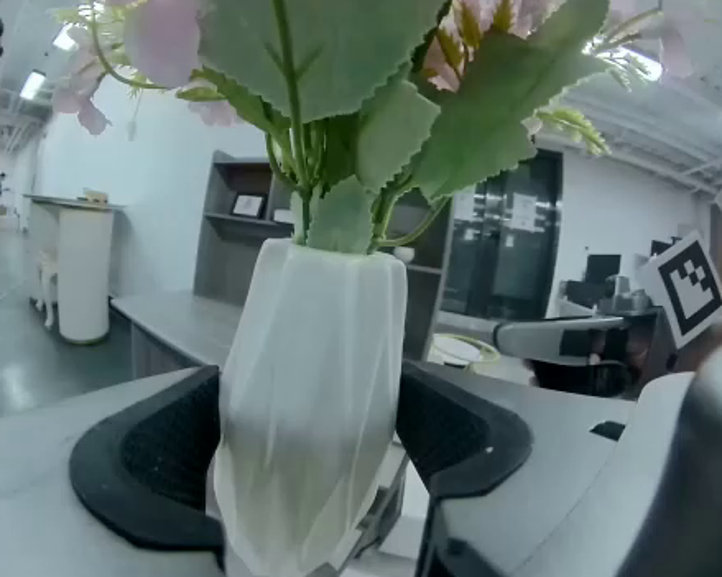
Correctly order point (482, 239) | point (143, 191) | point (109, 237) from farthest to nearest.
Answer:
point (482, 239) > point (143, 191) > point (109, 237)

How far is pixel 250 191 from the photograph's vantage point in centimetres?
88.7

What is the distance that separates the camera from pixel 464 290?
6.191 feet

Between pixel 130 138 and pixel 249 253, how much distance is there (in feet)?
4.387

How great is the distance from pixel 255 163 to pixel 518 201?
6.118 ft

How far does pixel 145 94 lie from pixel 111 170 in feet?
2.019

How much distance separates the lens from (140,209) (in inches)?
40.97

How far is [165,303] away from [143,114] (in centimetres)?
140.3

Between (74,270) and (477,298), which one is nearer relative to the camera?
(74,270)

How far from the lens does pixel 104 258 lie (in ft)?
2.775

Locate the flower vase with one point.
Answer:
[311, 403]

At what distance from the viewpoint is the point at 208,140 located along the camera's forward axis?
91.5 centimetres

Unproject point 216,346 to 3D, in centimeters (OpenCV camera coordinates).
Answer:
(-35.6, 15.8, 56.0)

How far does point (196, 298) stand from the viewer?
0.833 metres

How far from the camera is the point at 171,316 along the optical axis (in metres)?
0.624

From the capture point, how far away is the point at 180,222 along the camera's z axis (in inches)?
39.45

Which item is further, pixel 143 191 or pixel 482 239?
pixel 482 239

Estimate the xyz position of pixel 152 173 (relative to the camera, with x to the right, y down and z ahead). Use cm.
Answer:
(-118.2, -64.2, 99.7)
